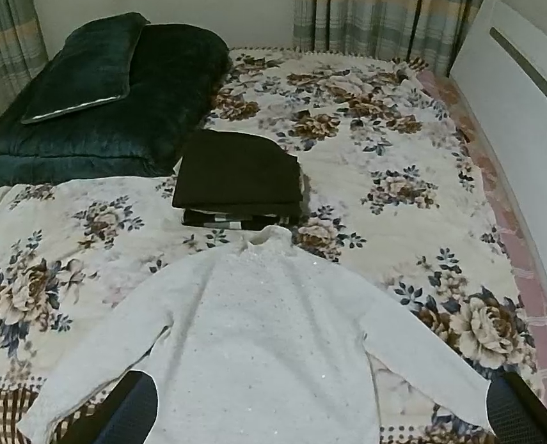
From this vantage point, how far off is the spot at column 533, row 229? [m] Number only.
0.977

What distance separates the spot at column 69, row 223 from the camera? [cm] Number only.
104.7

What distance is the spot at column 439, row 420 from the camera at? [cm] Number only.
64.6

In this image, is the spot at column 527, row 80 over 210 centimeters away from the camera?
Nope

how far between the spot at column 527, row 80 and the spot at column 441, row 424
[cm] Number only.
113.1

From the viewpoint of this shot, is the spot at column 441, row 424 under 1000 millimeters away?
Yep

